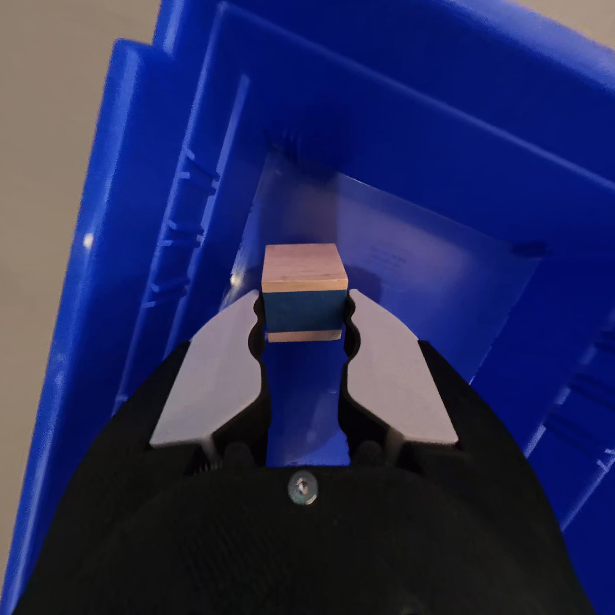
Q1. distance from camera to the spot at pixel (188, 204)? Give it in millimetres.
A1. 95 millimetres

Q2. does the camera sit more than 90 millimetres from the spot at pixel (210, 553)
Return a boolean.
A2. False

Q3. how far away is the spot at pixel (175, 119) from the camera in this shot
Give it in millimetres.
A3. 74 millimetres

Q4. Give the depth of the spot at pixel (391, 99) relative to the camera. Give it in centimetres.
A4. 8.6 centimetres

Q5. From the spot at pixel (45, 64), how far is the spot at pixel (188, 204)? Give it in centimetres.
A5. 14.6 centimetres

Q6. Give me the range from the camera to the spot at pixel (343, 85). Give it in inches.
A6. 3.4 inches

